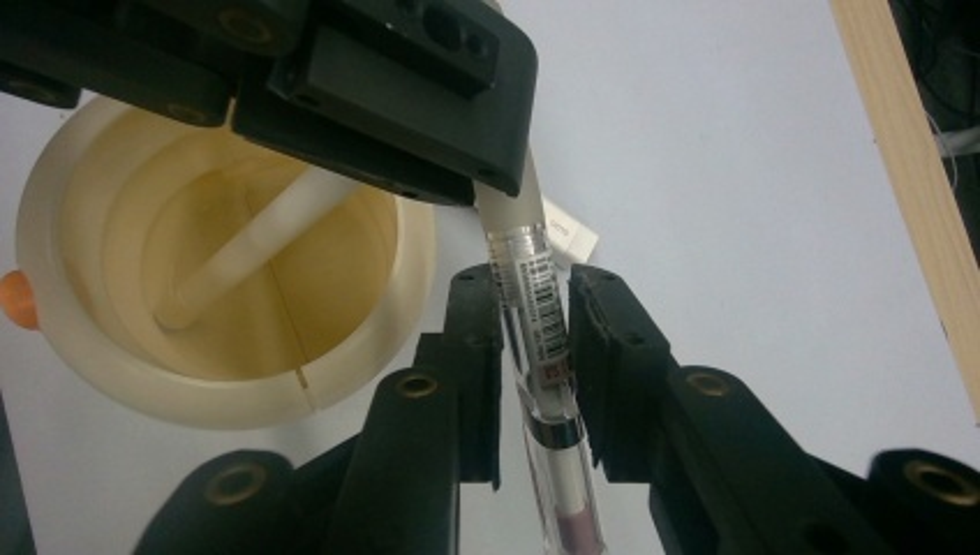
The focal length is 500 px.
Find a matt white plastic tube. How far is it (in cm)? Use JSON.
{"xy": [317, 190], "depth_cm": 13.6}
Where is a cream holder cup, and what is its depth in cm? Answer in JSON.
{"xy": [149, 186], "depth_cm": 16.1}
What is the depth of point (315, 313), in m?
0.221
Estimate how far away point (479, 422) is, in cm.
7.4
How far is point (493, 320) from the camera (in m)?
0.085
